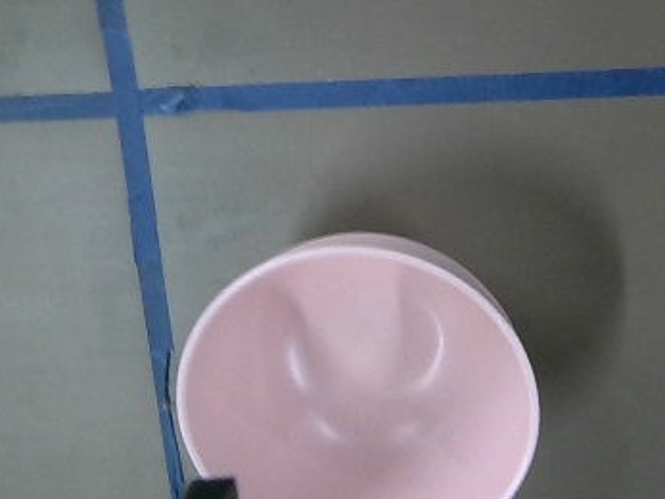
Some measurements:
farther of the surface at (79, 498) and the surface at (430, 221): the surface at (79, 498)
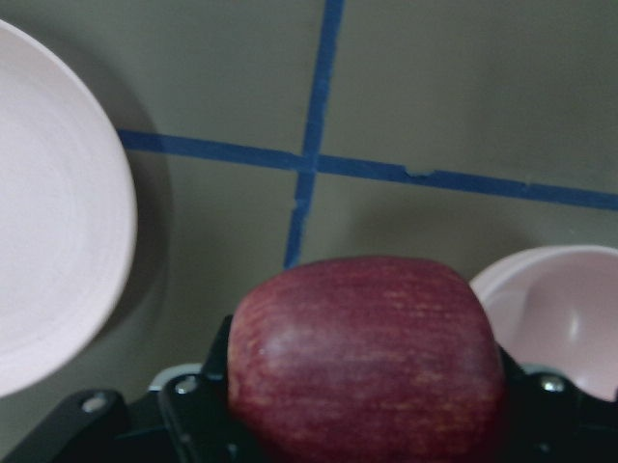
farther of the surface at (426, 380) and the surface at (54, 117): the surface at (54, 117)
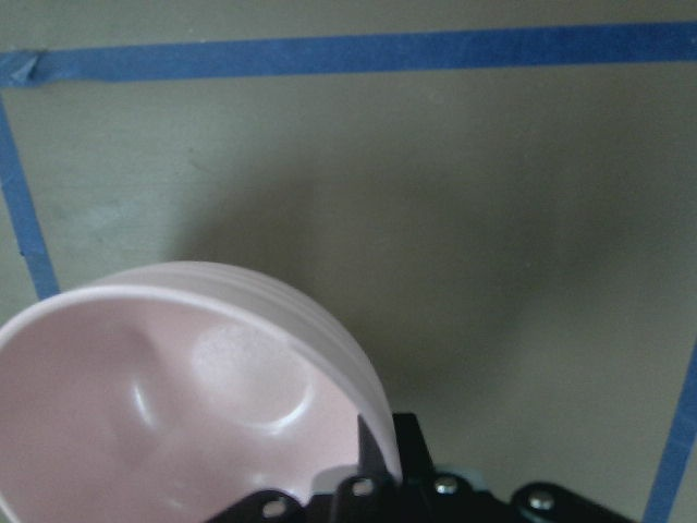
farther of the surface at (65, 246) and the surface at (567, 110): the surface at (65, 246)
